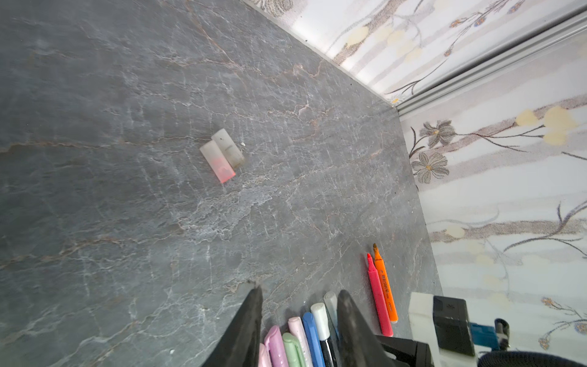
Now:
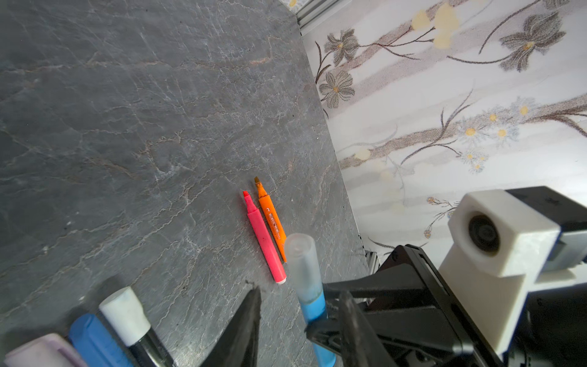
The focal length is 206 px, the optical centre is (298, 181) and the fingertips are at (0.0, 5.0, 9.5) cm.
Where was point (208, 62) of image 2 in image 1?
[351, 160]
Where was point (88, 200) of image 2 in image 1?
[308, 247]
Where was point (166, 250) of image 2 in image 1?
[331, 285]
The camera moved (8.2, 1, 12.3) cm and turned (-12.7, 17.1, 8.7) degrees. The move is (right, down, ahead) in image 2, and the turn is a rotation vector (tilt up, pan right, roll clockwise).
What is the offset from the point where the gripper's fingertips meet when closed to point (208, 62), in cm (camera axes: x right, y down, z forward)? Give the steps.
Same point in image 1: (351, 160)
Lens distortion: small
Corrected for the turn = (351, 160) rotated by (12.7, -17.1, -8.7) degrees = (282, 110)
Disparity in x = 282 − 208 = 74 px
Pixels from centre = 282 − 298 = -16 px
Depth = (focal length × move right − pixels from centre × move ahead) / disparity = (206 × 8.2 − (-16) × 12.3) / 74 = (1689.2 − (-196.8)) / 74 = 1886 / 74 = 25.5 cm
Right of the camera ≈ -11.1 cm
Down from the camera ≈ -13.8 cm
Offset = (right, down, depth) − fingertips = (-11.1, -13.8, 25.5) − (0.0, 5.0, 9.5) = (-11.1, -18.8, 16.0) cm
Between the fingers? no
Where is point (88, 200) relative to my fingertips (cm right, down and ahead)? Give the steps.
Same point in image 1: (308, 247)
Lens distortion: small
Corrected for the turn = (308, 247) rotated by (12.7, -17.1, -8.7) degrees = (253, 203)
Disparity in x = 253 − 88 = 165 px
Pixels from centre = 253 − 298 = -45 px
Depth = (focal length × move right − pixels from centre × move ahead) / disparity = (206 × 8.2 − (-45) × 12.3) / 165 = (1689.2 − (-553.5)) / 165 = 2242.7 / 165 = 13.6 cm
Right of the camera = (x − centre x) × depth / focal length = (88 − 298) × 13.6 / 206 = -13.9 cm
Down from the camera = (y − centre y) × depth / focal length = (200 − 181) × 13.6 / 206 = 1.3 cm
Offset = (right, down, depth) − fingertips = (-13.9, 1.3, 13.6) − (0.0, 5.0, 9.5) = (-13.9, -3.7, 4.1) cm
Between the fingers? no
